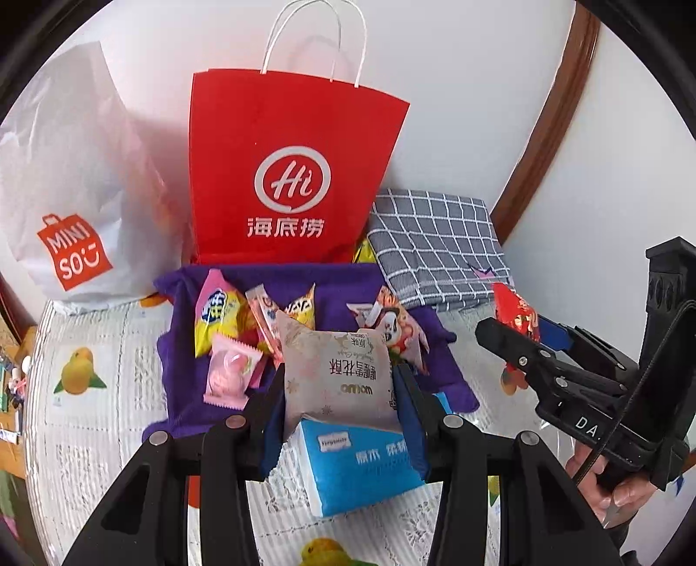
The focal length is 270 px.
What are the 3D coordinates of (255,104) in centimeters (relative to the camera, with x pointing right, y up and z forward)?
(-7.9, 17.8, 18.2)

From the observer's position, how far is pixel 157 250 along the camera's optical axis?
25.2 cm

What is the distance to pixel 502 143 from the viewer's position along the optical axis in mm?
441

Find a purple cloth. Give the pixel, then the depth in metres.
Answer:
[187,383], 0.223 metres

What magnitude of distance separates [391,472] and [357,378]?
0.474 feet

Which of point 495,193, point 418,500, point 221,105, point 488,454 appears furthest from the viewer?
point 495,193

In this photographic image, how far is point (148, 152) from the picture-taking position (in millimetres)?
254

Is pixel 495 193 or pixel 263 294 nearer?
pixel 263 294

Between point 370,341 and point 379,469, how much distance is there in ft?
0.468

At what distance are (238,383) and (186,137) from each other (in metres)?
0.325

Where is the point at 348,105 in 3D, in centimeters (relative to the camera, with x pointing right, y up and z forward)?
(0.5, 19.3, 21.1)

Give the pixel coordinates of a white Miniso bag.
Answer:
[74,196]

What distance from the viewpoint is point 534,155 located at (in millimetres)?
449

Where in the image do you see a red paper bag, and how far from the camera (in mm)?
[287,174], 253 mm

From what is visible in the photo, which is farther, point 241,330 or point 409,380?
point 241,330

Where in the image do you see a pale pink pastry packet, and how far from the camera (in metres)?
[337, 375], 0.099 metres

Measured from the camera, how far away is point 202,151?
0.198 metres

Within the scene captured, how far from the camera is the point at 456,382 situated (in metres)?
0.292

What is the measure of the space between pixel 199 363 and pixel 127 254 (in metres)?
0.144

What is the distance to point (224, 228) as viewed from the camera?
28.0cm

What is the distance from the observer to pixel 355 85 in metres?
0.196
